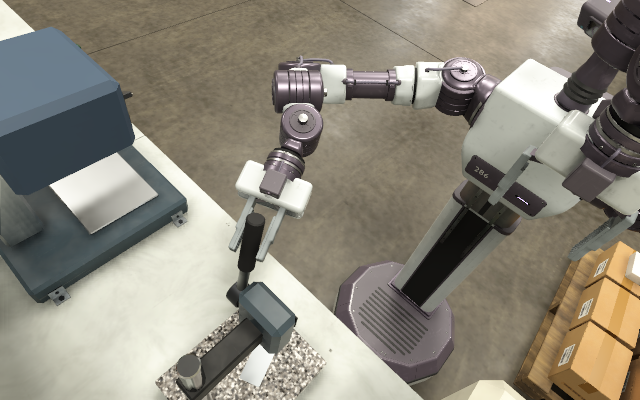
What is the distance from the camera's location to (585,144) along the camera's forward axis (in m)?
0.39

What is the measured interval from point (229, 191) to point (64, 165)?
4.920 ft

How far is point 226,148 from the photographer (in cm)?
243.6

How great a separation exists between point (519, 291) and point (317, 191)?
1250 mm

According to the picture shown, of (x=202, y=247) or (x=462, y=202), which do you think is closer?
(x=202, y=247)

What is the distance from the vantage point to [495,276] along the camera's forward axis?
7.125 ft

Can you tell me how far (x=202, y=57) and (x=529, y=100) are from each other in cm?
270.0

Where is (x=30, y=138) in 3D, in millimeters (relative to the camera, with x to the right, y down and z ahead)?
(-488, -104, 661)

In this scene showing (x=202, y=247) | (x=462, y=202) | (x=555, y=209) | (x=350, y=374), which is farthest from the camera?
(x=462, y=202)

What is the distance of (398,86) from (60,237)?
33.03 inches

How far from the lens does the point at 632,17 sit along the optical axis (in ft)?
1.17

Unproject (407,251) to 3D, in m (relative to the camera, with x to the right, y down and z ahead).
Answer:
(0.487, 0.287, 2.182)

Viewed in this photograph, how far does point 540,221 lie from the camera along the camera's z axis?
2473 millimetres

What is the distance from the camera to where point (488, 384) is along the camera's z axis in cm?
42.3

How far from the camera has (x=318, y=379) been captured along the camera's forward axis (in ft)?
2.82

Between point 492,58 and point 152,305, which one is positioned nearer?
point 152,305

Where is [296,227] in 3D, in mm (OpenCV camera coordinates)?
(-130, 152, 2164)

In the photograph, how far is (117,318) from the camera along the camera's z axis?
0.87 m

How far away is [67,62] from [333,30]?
3.07m

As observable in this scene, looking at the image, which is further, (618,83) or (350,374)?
(618,83)

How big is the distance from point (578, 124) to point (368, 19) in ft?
12.05

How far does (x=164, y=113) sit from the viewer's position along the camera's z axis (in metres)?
2.54

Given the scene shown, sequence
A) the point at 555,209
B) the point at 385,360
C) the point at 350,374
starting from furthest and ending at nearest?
1. the point at 385,360
2. the point at 350,374
3. the point at 555,209
